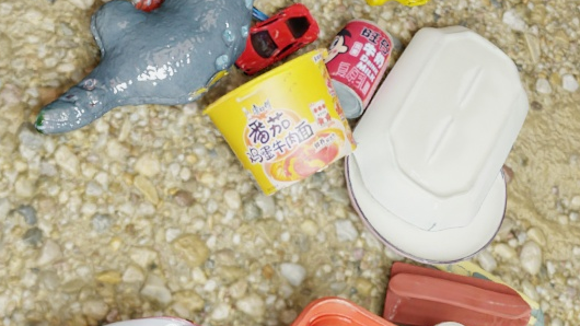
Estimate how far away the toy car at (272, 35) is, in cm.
109.6
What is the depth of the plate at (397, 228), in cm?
108.8
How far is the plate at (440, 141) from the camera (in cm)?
109.0
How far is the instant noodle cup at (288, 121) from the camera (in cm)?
101.7
